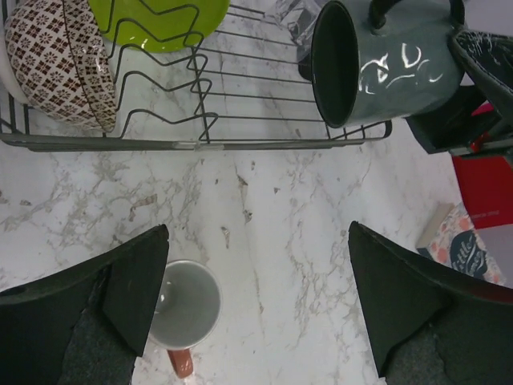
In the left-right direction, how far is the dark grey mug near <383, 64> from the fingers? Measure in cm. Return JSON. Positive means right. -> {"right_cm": 7.9}
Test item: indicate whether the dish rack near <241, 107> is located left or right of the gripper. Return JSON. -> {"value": "left"}
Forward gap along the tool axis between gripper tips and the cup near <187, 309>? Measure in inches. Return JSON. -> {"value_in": 1.0}
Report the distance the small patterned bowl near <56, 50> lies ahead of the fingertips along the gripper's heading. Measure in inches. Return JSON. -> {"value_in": 4.9}
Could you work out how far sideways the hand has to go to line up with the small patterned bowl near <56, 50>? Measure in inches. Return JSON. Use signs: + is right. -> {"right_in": -5.3}
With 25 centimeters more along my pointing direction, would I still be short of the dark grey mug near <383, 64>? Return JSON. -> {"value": false}
